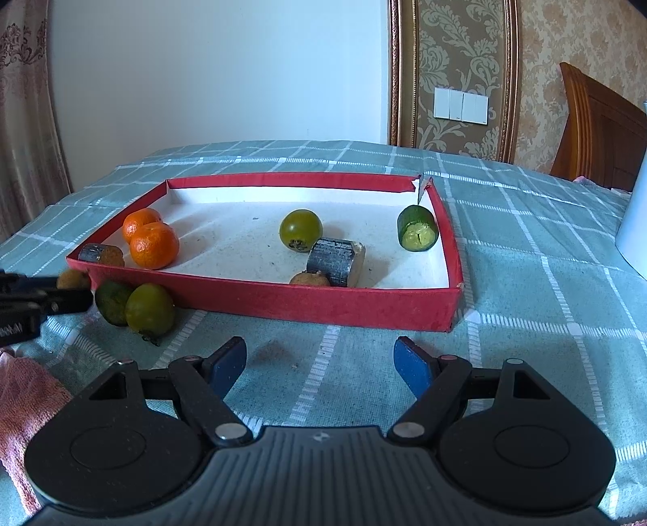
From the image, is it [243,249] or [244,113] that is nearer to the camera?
[243,249]

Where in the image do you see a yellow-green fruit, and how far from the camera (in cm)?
(150, 310), 16.2 cm

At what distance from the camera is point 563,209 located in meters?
0.34

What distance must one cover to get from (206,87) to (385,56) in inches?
21.17

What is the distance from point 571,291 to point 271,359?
0.25 metres

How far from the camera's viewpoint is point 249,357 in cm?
16.5

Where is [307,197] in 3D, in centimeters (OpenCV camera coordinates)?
(-1.5, -8.0, 32.7)

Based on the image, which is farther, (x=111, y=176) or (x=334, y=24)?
(x=334, y=24)

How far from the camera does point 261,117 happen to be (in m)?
0.82

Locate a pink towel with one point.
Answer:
(24, 405)

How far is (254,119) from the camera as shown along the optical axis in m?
0.82

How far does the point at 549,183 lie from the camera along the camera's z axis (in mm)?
446

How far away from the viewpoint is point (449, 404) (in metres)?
0.07

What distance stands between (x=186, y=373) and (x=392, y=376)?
11.0 centimetres

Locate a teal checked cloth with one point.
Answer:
(526, 324)

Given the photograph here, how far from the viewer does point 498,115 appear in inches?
27.70

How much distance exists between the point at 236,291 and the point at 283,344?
4.2 cm

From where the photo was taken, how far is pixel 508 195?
1.203 feet

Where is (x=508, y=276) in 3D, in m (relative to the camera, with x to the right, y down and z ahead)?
(0.158, 0.005, 0.219)

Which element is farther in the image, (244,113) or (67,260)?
(244,113)

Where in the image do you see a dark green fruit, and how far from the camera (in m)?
(111, 302), 0.169 m
